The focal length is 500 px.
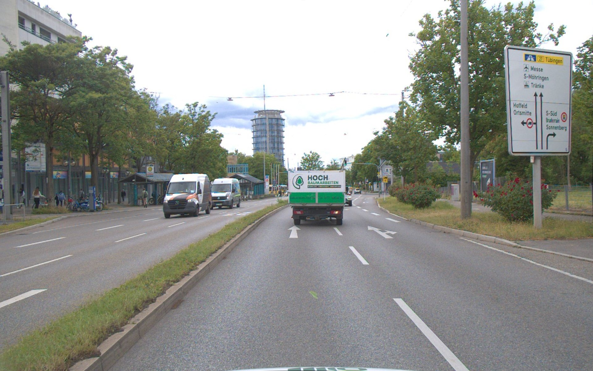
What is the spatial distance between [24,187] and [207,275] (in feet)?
152

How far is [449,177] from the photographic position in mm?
79298

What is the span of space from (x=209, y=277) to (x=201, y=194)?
23.1m

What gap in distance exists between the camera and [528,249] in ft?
39.0

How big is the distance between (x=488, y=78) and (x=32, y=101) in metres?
27.5

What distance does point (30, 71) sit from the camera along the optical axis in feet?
108

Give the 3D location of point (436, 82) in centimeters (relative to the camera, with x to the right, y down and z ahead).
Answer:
(613, -433, 2261)

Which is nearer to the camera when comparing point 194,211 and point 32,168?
point 194,211

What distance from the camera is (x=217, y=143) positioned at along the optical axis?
73067mm

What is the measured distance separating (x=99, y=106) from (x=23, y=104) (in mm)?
5295

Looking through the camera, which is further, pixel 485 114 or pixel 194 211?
pixel 194 211

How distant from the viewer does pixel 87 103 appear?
3293cm

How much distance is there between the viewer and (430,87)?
22534 millimetres

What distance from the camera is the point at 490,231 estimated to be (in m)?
14.9

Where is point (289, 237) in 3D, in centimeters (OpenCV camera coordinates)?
(-36, 159, 1507)

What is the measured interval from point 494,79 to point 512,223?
5258mm

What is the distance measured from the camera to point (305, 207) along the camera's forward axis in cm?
1910

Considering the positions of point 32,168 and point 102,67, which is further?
point 32,168

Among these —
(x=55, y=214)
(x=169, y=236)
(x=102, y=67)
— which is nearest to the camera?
(x=169, y=236)

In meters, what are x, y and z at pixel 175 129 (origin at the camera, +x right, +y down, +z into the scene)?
(-20.14, -8.05, 79.58)

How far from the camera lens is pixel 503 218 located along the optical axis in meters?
17.7

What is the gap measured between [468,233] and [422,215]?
9.42 metres

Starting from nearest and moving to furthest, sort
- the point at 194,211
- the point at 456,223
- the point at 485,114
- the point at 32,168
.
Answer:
1. the point at 456,223
2. the point at 485,114
3. the point at 194,211
4. the point at 32,168
